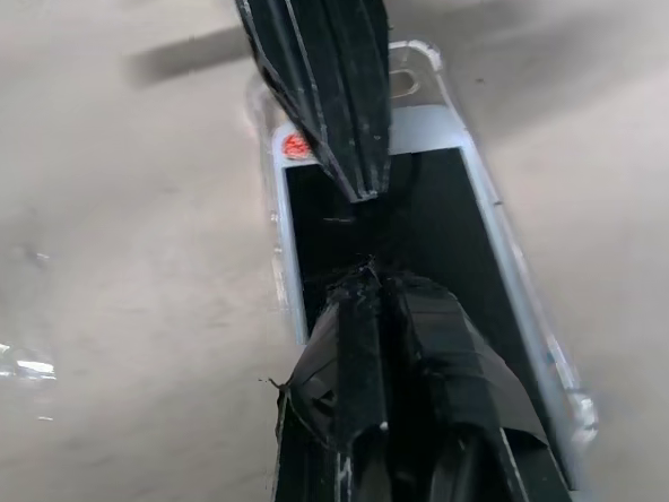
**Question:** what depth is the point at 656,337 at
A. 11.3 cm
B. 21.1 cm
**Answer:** A. 11.3 cm

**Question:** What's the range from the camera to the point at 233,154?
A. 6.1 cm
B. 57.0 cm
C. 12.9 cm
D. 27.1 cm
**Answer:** C. 12.9 cm

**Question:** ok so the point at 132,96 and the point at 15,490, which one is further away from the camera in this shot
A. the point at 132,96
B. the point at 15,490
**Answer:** A. the point at 132,96

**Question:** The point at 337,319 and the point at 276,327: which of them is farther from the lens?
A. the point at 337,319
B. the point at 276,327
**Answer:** B. the point at 276,327

